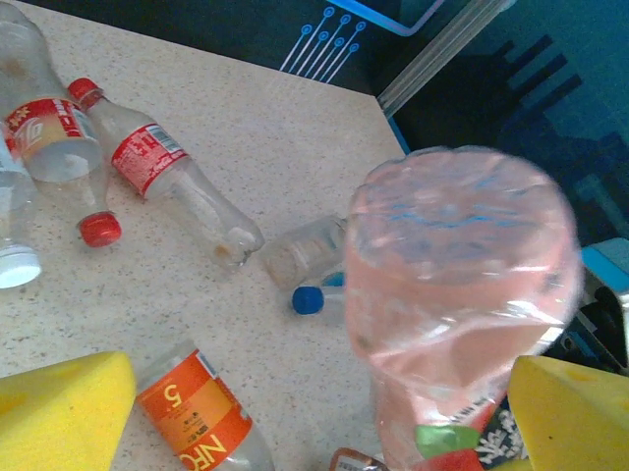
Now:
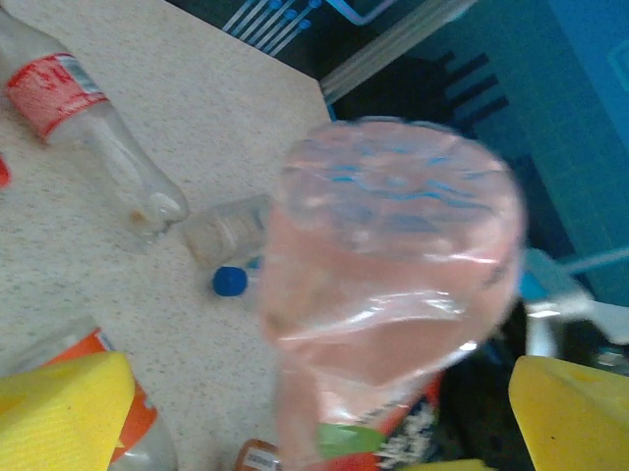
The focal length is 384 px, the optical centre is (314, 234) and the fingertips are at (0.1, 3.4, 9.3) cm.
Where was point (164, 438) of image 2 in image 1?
[261, 446]
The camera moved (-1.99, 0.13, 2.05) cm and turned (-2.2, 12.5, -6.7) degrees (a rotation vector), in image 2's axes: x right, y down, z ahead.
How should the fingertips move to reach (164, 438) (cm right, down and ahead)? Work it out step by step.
Same point in image 1: (261, 446)
Lens distortion: small, but the shift is too small to rely on once the turn is undone
Estimated depth ≈ 27.5 cm
Right of the camera ≈ -10.9 cm
Down from the camera ≈ 14.8 cm
Offset = (right, down, depth) - fingertips = (-10.9, 14.8, 27.5) - (0.1, 3.4, 9.3) = (-11.0, 11.4, 18.2) cm
Between the fingers? no
